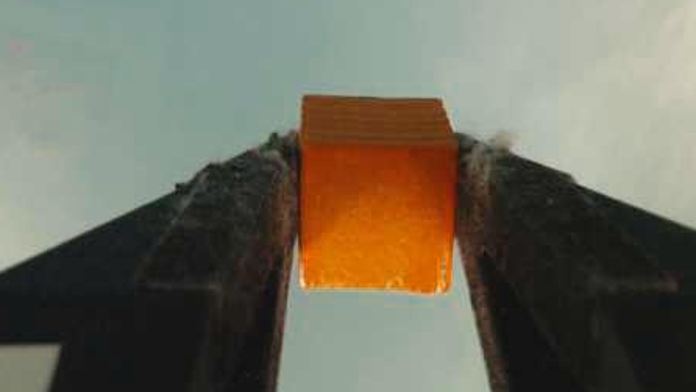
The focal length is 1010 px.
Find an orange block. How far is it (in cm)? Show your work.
Location: (376, 208)
Edge pixels: (374, 289), (380, 99)
Size in the image = √((380 - 374)² + (289 - 99)²) = 190 px
True size ≈ 2.9 cm
Distance from the camera = focal length · true size / size in the image = 1010 · 2.9 / 190 = 15.4 cm
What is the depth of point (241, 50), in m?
0.384
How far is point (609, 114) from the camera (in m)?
0.402
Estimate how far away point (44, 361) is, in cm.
7.8
